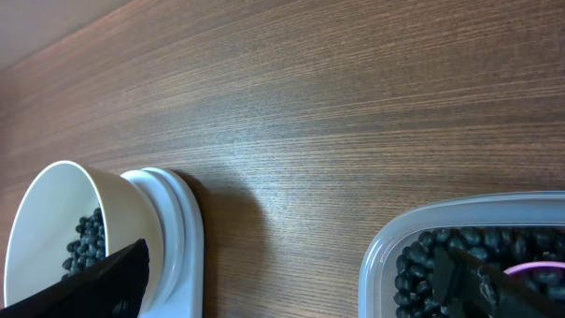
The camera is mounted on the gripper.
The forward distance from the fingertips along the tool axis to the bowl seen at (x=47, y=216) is 17 cm.
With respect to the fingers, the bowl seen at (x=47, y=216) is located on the left.
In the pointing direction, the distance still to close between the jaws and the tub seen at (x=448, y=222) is 4 cm.
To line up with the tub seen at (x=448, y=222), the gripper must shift right.
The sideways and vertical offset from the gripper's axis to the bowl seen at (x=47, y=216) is 25 cm left and 12 cm down.
